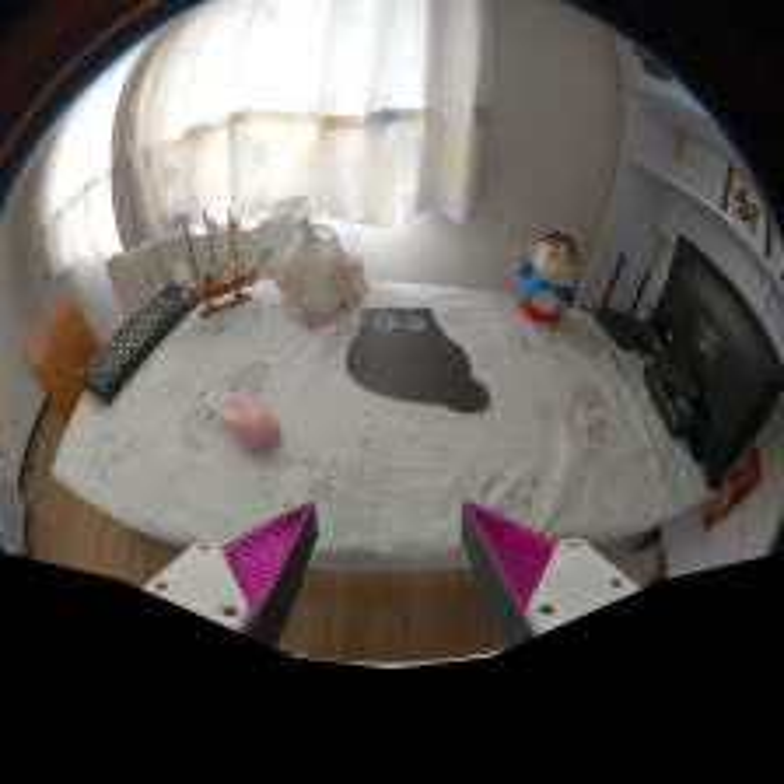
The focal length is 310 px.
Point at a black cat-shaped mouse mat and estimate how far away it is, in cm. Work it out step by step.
Position in the image: (414, 355)
Edges: (352, 342), (469, 366)
Apparent size = √((469 − 352)² + (366 − 342)²) = 119 px
Physical size ≈ 21.6 cm
Distance from the camera = focal length × physical size / apparent size = 310 × 21.6 / 119 = 56.3 cm
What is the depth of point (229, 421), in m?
0.383
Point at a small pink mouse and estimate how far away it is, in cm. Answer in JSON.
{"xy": [250, 421], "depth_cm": 38.4}
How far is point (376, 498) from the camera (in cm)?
37.2
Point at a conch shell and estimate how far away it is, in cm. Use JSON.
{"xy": [323, 267], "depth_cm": 52.0}
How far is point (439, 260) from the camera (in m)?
0.879
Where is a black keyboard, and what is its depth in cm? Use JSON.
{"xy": [141, 344], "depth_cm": 45.2}
